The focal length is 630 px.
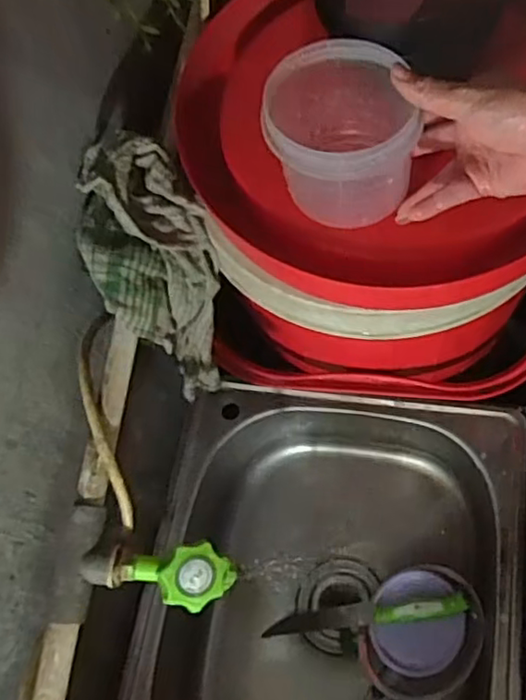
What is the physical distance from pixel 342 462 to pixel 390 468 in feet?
0.216

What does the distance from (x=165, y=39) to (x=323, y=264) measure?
0.343 m

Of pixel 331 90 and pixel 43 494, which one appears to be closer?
pixel 331 90

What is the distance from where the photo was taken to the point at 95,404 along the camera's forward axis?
1.827 feet

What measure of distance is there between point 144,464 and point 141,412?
0.063 metres

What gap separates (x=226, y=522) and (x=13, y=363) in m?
0.409

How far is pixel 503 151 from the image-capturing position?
0.401 metres

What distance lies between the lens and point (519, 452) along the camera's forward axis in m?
0.678

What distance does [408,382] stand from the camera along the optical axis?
659 millimetres

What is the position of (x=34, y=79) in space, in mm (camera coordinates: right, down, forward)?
(-176, -222, 557)

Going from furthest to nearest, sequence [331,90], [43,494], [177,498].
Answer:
[177,498], [43,494], [331,90]

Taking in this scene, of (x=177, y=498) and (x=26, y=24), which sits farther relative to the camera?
(x=177, y=498)

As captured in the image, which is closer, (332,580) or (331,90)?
(331,90)

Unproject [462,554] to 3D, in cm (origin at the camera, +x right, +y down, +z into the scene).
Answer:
(26.6, 26.6, 78.7)

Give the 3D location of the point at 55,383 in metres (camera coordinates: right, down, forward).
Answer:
(-0.167, 0.028, 0.583)

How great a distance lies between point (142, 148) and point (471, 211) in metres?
0.296

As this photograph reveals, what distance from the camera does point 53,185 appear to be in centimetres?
58.8

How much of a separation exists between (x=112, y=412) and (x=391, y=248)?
270 millimetres

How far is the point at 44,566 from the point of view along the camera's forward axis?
22.57 inches

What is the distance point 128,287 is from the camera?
57.4 cm

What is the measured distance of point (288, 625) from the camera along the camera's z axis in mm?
797

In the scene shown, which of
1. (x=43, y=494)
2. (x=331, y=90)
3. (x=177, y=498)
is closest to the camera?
(x=331, y=90)

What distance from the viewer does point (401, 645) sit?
0.739 meters
